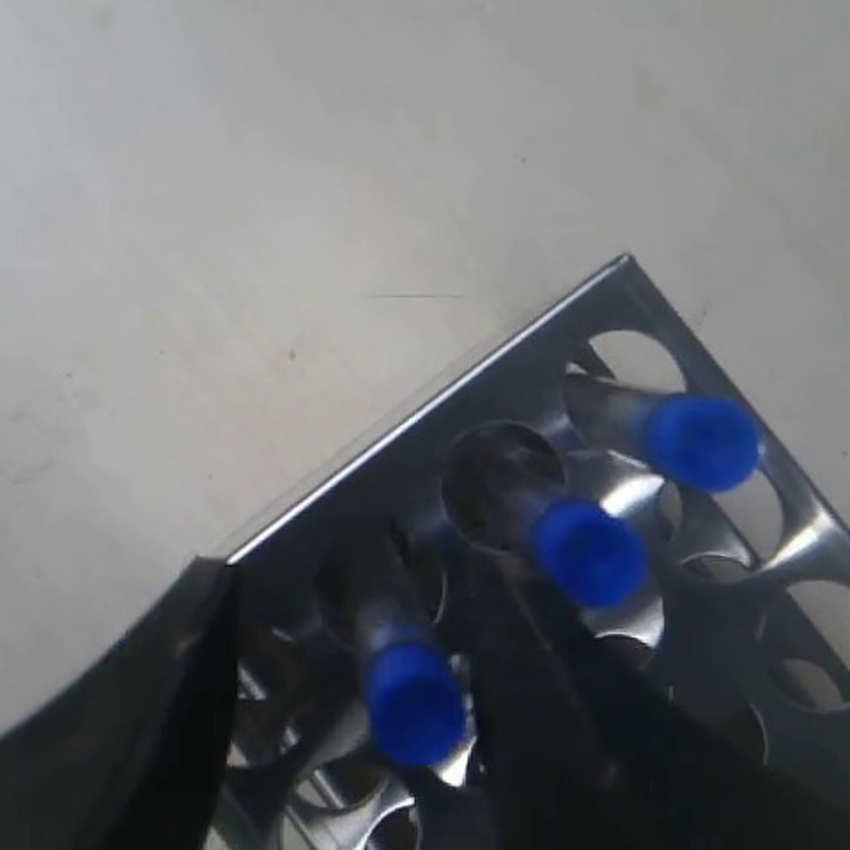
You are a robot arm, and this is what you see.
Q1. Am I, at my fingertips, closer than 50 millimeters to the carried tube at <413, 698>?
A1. yes

